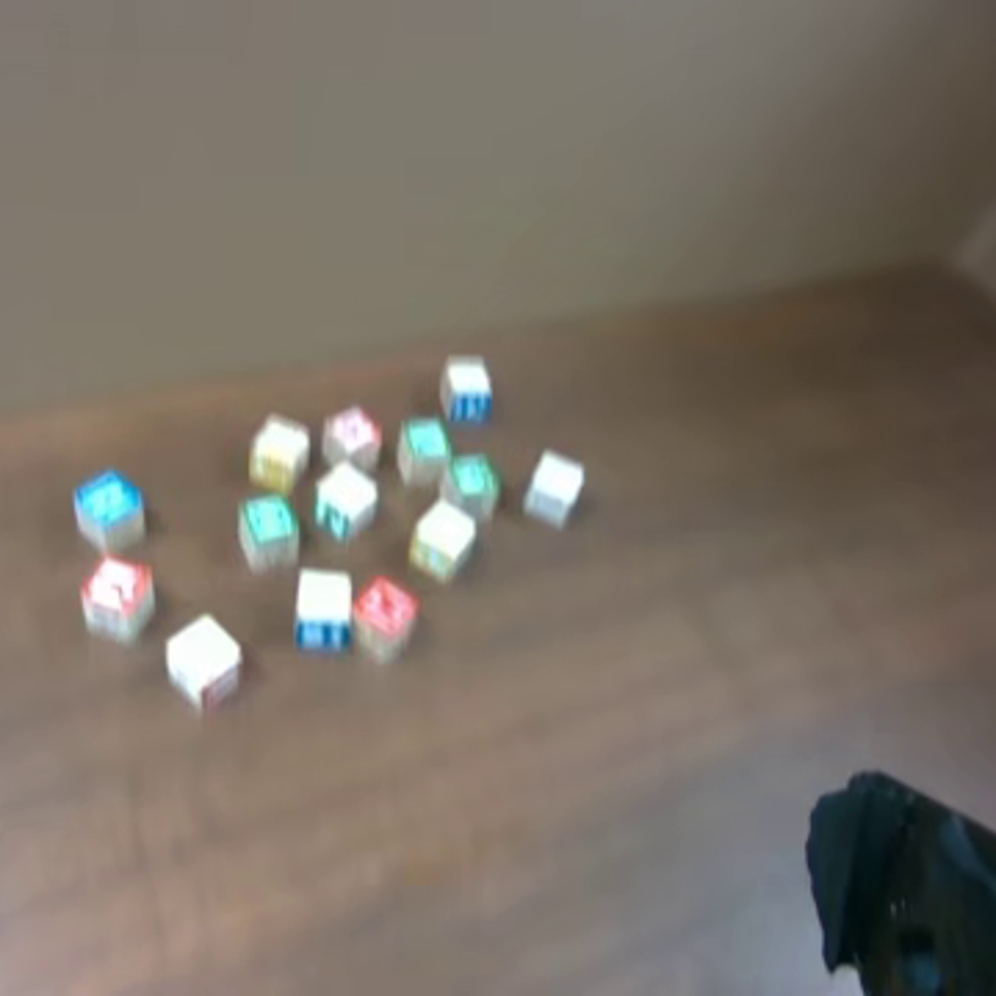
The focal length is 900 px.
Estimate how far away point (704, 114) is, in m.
0.671
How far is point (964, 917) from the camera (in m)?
0.073
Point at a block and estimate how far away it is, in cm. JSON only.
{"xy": [203, 654], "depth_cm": 48.4}
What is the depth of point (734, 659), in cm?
57.2
